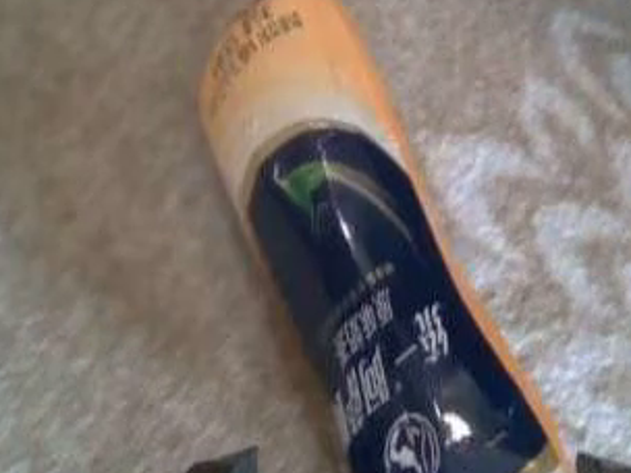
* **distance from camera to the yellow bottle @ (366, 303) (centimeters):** 19.5
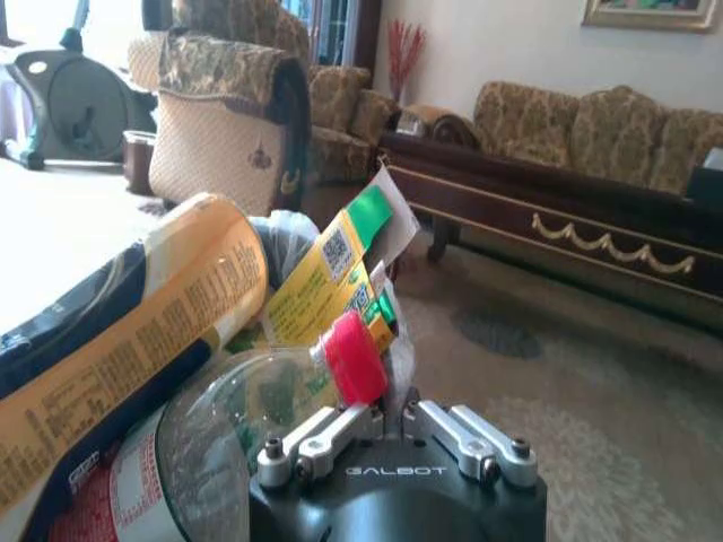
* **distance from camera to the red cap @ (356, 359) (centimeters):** 16.1
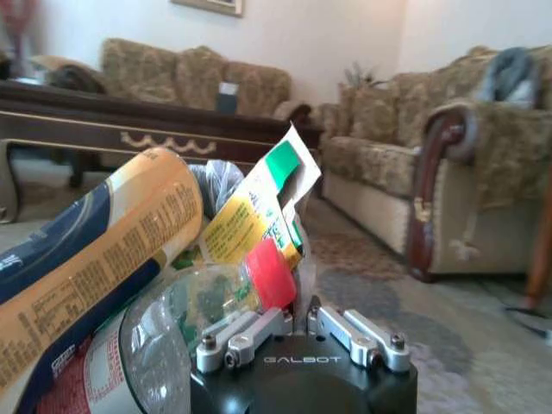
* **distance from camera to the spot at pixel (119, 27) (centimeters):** 307.2
